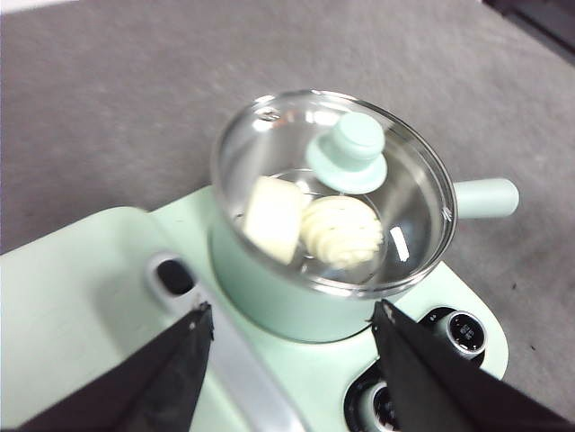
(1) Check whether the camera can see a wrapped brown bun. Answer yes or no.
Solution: No
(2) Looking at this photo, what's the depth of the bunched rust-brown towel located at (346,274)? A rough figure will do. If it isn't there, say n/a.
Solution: n/a
